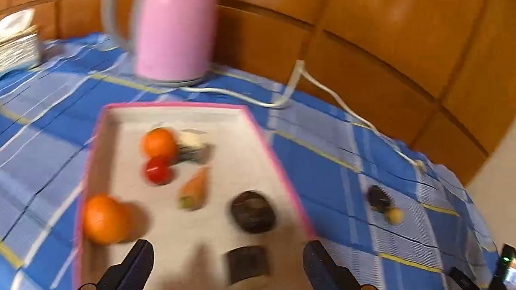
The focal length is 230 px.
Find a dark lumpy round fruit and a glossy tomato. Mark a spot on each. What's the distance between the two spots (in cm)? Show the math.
Dark lumpy round fruit: pixel (251, 211), depth ≈ 19.8 cm
Glossy tomato: pixel (157, 170), depth ≈ 21.1 cm
Offset in the image plane ≈ 9.4 cm
Depth offset = 21.1 - 19.8 = 1.3 cm
Distance = sqrt(offset in the image plane^2 + depth offset^2) = sqrt(9.4^2 + 1.3^2) = 9.5 cm
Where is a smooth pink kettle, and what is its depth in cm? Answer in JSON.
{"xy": [173, 22], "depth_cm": 28.5}
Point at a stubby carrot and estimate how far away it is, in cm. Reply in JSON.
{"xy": [192, 194], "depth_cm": 20.1}
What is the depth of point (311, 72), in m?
0.47
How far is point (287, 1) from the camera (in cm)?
37.1
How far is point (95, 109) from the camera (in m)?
0.29
